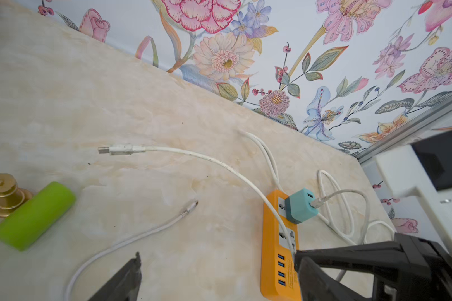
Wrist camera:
[request] I need to line up with the teal charger block. How far sideways?
[reply] 12.7 centimeters right
[request] I need to line up with the green cylinder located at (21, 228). How far sideways?
[reply] 17.6 centimeters left
[request] I need to line up with the orange power strip. How far sideways?
[reply] 7.7 centimeters right
[request] How far vertically does the orange power strip sit from the gripper's forward line, in the gripper's own frame?
[reply] 15.8 centimeters down
[request] How far must the end effector move forward until its tips are level with the teal charger block?
[reply] 17.2 centimeters
